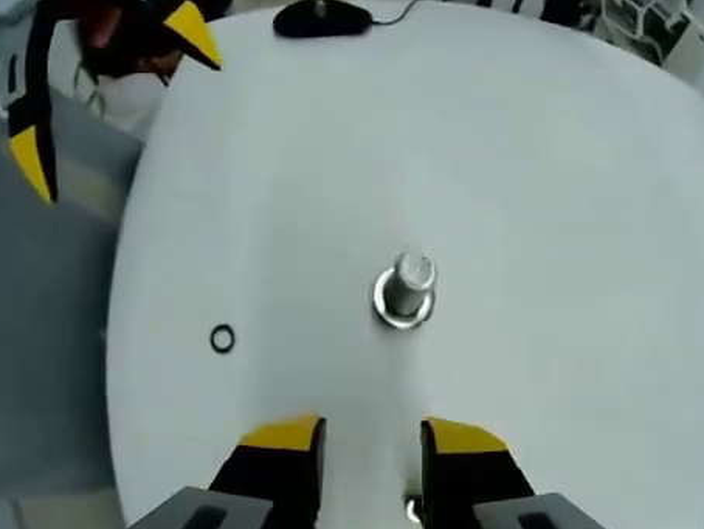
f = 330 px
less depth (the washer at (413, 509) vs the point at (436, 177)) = washer at (413, 509)
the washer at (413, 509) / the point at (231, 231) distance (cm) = 21.6
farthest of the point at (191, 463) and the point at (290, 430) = point at (191, 463)
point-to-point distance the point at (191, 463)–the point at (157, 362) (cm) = 7.1
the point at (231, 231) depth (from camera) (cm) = 21.9
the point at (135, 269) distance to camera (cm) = 21.3
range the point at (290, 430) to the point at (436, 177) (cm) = 19.7
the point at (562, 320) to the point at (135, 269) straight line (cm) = 31.2
